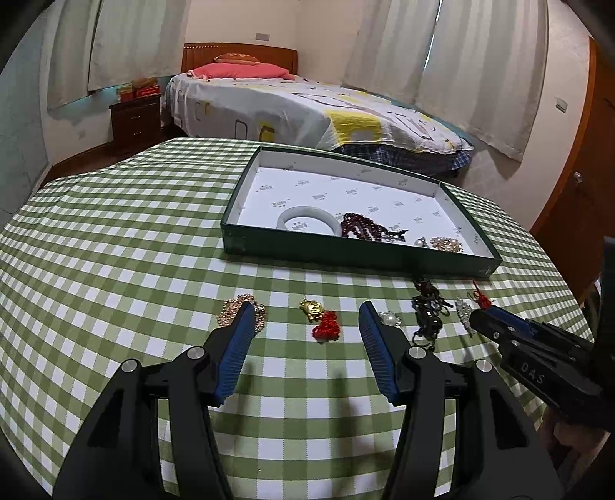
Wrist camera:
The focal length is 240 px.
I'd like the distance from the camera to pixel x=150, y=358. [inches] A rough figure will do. 5 inches
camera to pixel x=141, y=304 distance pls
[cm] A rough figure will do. 15 centimeters
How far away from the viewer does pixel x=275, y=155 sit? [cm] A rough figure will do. 35 centimeters
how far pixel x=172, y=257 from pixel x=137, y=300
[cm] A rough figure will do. 6 centimeters
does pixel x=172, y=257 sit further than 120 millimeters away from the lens Yes
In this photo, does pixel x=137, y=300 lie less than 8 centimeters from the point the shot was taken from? No
